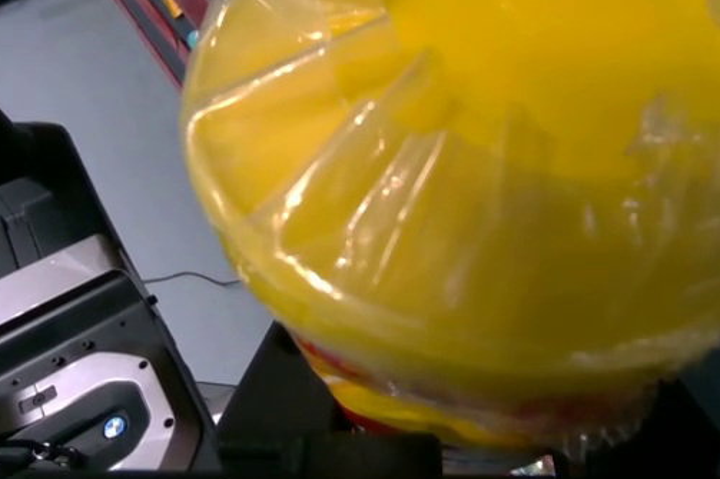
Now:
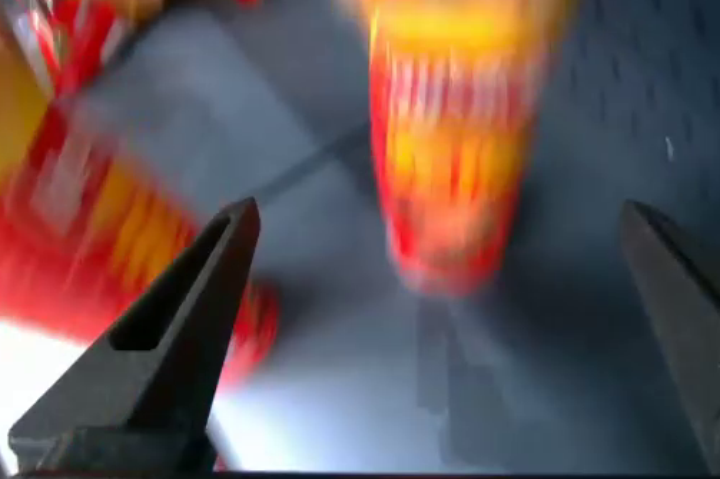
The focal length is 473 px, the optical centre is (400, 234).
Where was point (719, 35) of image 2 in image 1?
out of view
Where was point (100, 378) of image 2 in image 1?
on the gripper
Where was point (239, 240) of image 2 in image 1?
on the gripper
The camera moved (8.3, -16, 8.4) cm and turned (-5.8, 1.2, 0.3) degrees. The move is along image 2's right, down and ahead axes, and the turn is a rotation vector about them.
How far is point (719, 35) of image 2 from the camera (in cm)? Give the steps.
Same point in image 1: out of view, so can't triangulate
Depth by eye ~ 21.0 cm
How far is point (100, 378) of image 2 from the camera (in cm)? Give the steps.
Same point in image 1: it moves with the camera, so can't triangulate
Depth by eye ~ 7.4 cm
